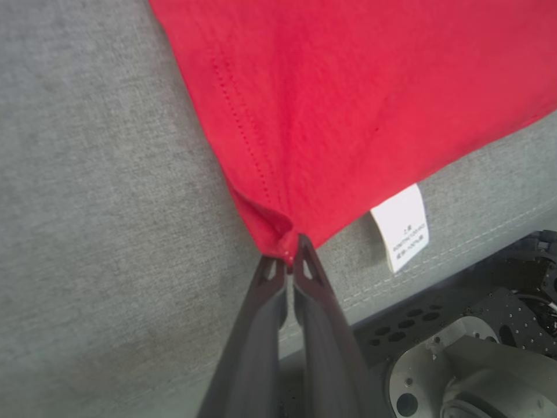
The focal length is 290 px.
- Estimate depth: the surface at column 0, row 294. In millimeters, please.
- Approx. 98 mm.
- Find the distance between the surface at column 203, row 152 and the camera. In millimeters, please.
- Approx. 114 mm.
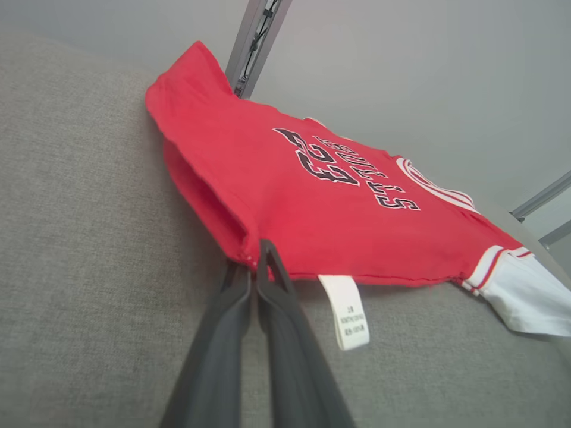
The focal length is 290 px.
- Estimate depth: the surface at column 72, row 68. In millimeters, please.
- Approx. 246 mm.
- Find the distance between the surface at column 262, row 74 and the camera. In millimeters, please.
- Approx. 616 mm.
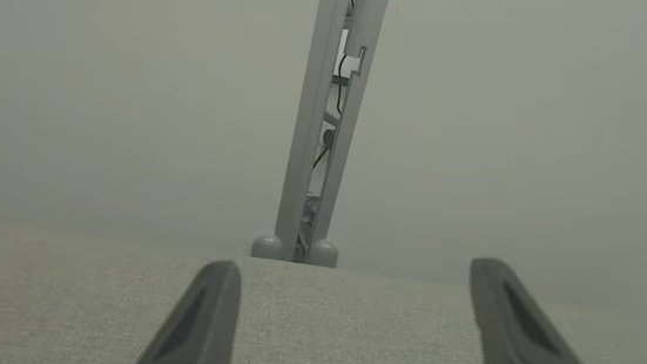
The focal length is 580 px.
- Estimate depth: the surface at column 312, row 148. In millimeters, please.
- Approx. 716 mm.
- Find the distance between the surface at column 17, row 301 and the camera. In millimeters, please.
- Approx. 341 mm.
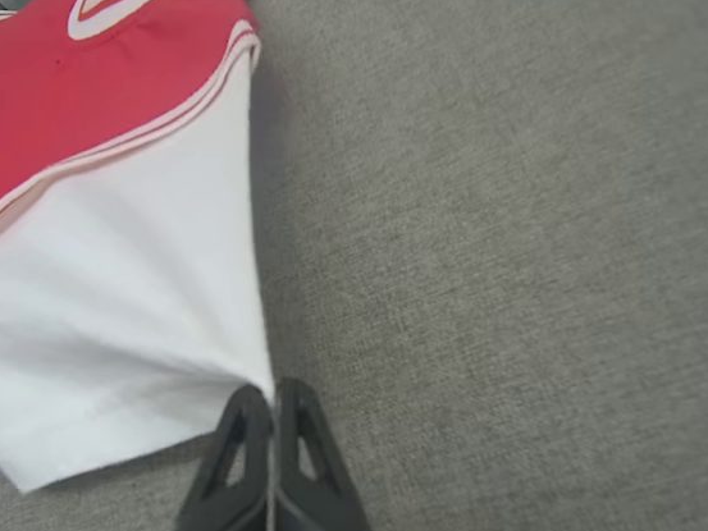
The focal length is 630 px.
- Estimate depth: the surface at column 511, row 353. In millimeters, please.
- Approx. 130 mm.
- Find the distance between the surface at column 388, row 150 and the camera. In millimeters, please.
- Approx. 168 mm.
